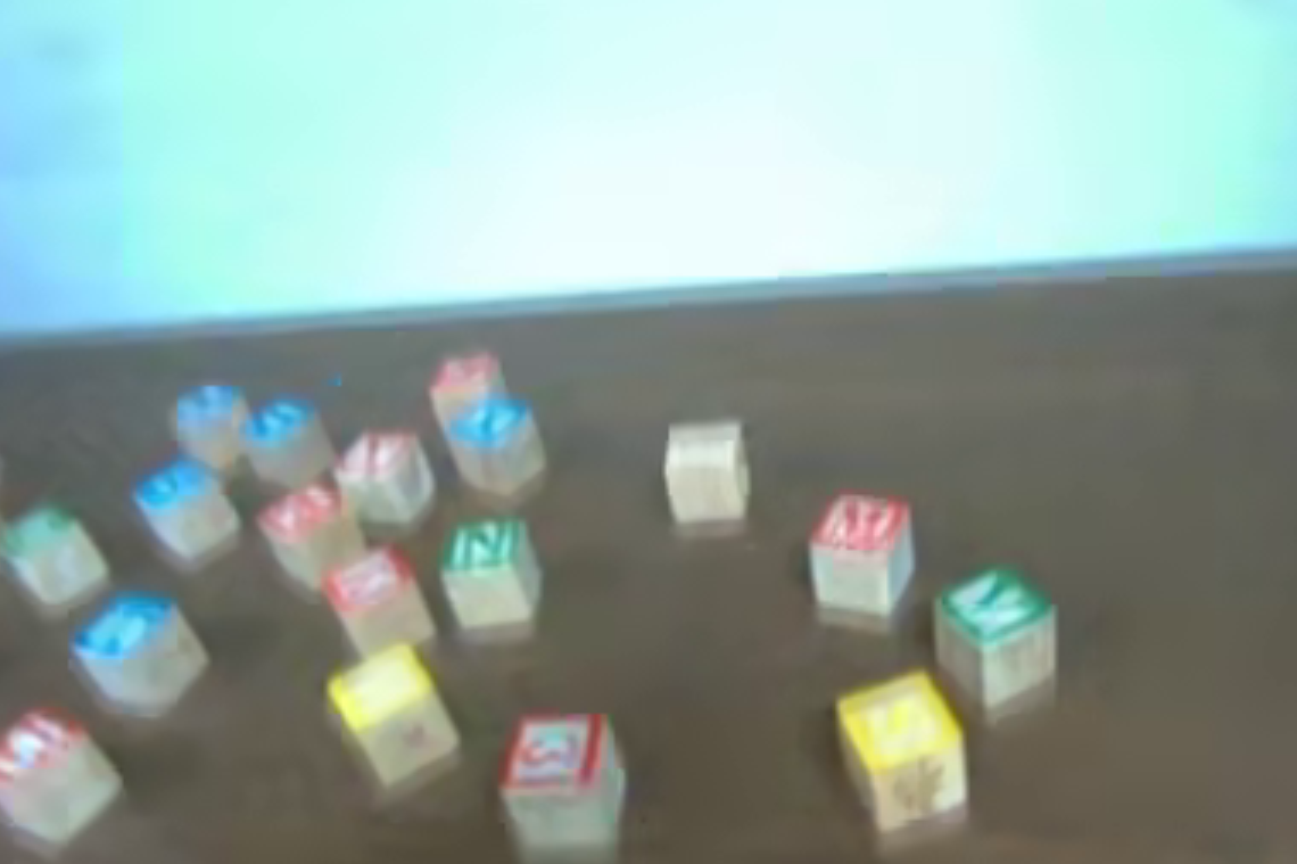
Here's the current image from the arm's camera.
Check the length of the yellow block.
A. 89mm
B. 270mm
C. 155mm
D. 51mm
D
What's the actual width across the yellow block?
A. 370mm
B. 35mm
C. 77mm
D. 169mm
B
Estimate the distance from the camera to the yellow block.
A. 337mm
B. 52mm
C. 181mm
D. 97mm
A
